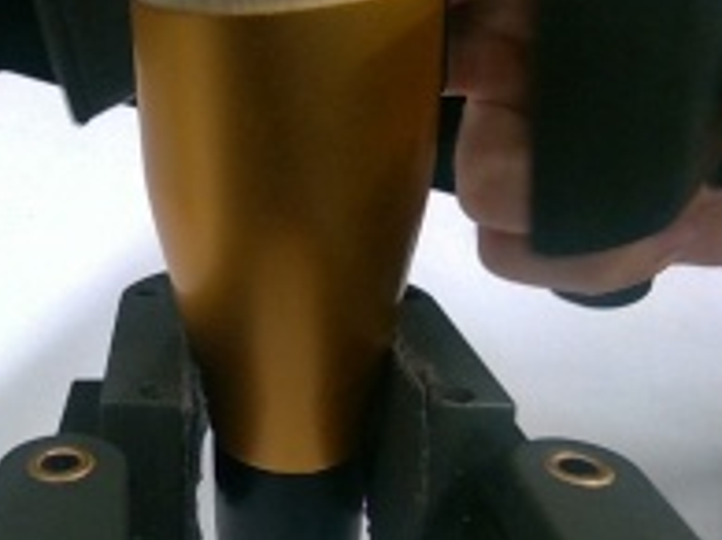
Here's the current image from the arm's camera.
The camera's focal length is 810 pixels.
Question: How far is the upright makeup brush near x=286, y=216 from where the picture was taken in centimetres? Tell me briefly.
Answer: Maybe 6.9 centimetres.

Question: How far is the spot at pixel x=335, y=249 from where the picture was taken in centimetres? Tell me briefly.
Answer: Maybe 7.4 centimetres.

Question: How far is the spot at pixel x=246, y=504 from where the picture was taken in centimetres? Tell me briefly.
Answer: Maybe 9.1 centimetres.

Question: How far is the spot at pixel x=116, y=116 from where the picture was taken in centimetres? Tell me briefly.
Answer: Maybe 51.2 centimetres.

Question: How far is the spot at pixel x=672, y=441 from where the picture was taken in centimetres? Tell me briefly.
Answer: Maybe 34.6 centimetres.

